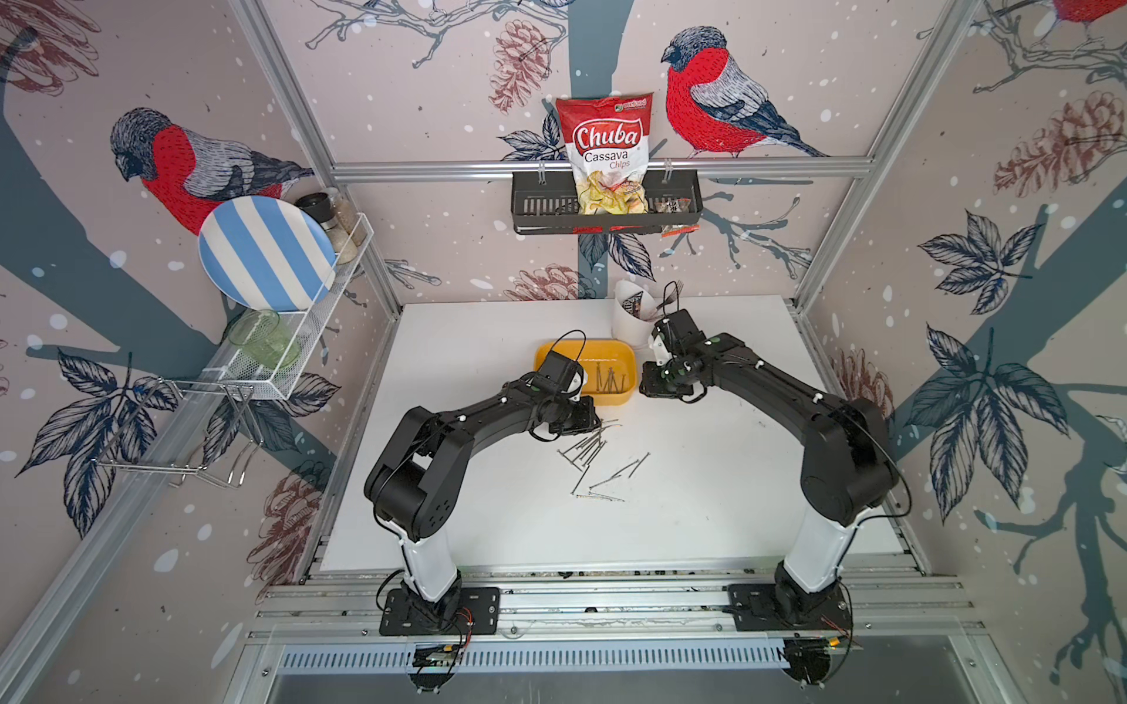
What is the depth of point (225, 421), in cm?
70.3
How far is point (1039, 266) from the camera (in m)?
0.630
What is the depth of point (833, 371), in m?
1.133
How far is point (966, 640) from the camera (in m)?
0.720
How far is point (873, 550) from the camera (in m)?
0.824
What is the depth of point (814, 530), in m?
0.573
